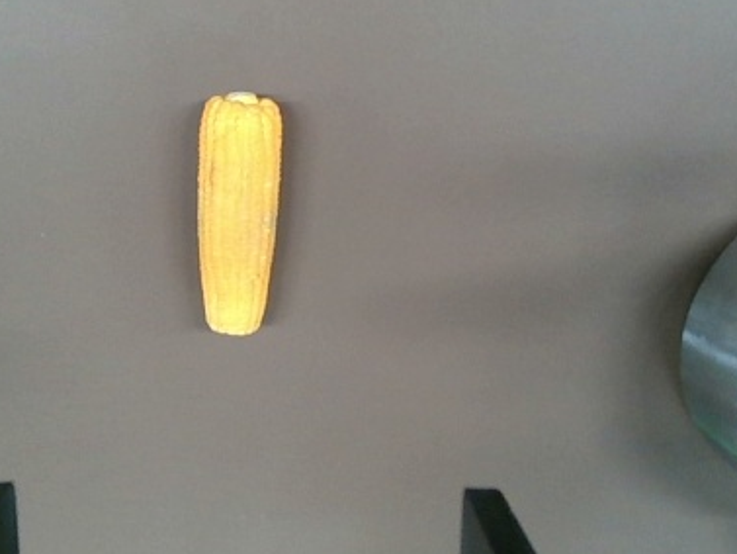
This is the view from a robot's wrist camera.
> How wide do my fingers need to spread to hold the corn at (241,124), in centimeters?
4.9 cm
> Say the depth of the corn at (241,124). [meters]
0.450 m
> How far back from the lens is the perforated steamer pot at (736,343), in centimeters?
47.6 cm
